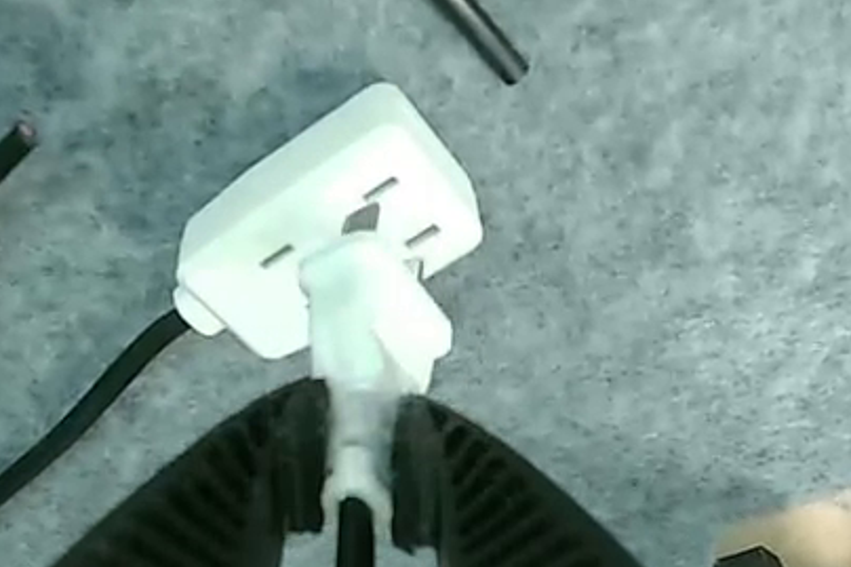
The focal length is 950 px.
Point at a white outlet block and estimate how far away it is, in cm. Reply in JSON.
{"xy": [373, 152], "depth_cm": 15.3}
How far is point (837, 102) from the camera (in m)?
0.177
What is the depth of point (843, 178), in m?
0.185
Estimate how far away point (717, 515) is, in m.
0.229
